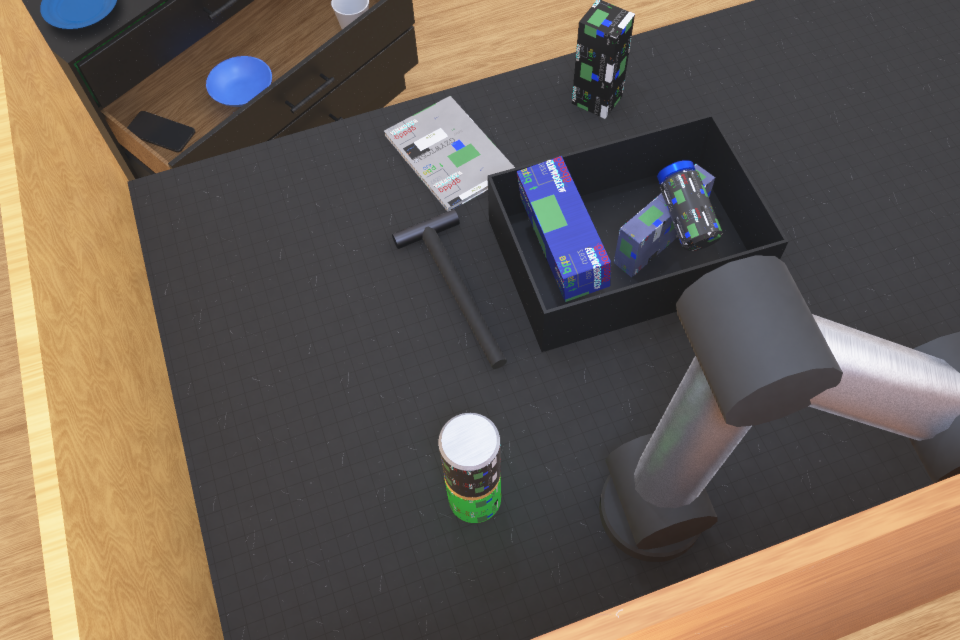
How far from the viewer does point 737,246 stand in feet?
4.791

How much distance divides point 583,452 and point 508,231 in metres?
0.347

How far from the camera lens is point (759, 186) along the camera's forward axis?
1.521 metres

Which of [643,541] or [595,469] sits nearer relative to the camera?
[643,541]

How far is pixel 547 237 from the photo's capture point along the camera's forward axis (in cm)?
130.9

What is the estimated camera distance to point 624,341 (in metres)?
1.385

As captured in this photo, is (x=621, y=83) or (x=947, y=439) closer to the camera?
(x=947, y=439)

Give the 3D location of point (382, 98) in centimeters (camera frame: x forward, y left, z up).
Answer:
(236.5, 25.5, 58.0)

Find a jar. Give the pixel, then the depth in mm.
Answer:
(689, 206), 1326 mm

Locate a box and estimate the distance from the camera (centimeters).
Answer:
[602,57], 148.7 centimeters

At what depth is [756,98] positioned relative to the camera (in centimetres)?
161.5

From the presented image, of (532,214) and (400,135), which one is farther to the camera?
(400,135)

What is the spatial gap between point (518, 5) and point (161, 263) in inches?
66.27

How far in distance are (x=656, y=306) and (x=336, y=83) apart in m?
1.059

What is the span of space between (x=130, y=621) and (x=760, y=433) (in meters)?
0.873

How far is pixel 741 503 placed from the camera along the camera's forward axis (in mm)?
1257

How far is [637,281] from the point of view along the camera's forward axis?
143.3 centimetres

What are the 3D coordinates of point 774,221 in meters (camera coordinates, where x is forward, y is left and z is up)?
(1.341, -0.437, 0.146)

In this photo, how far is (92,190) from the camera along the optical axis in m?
1.282
